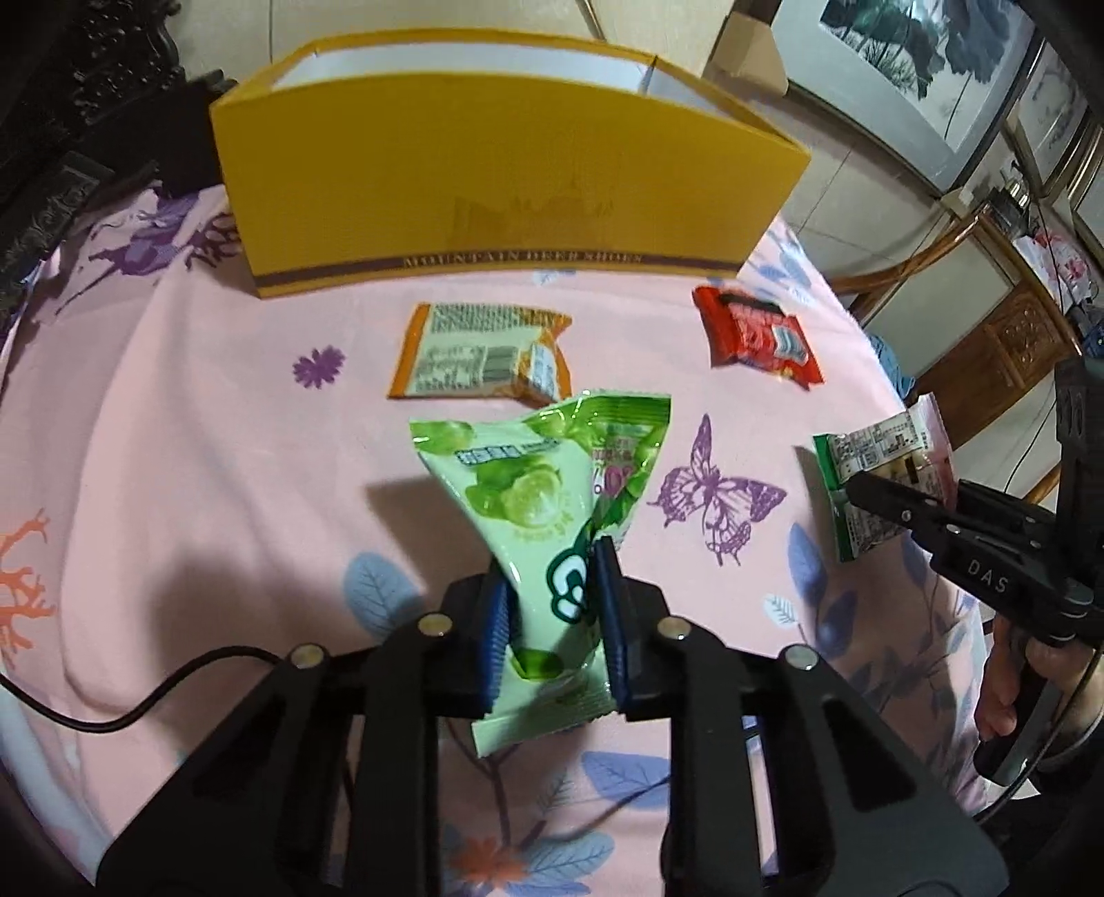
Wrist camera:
- Benchmarked against the orange-edged snack packet at (480, 356), is the light green lime-print snack packet at (546, 484) farther or closer from the viewer's standpoint?
Options: closer | farther
- closer
- Along the camera's depth axis, is the light green lime-print snack packet at (546, 484) farther or closer than the tall yellow cardboard box at (511, 173)?
Options: farther | closer
- closer
- On the screen, to get to the orange-edged snack packet at (480, 356), which vertical direction does the tall yellow cardboard box at (511, 173) need to take?
Options: down | up
- down
- Compared with the tall yellow cardboard box at (511, 173), is the light green lime-print snack packet at (546, 484) down or up in the picture?
Options: down | up
- down
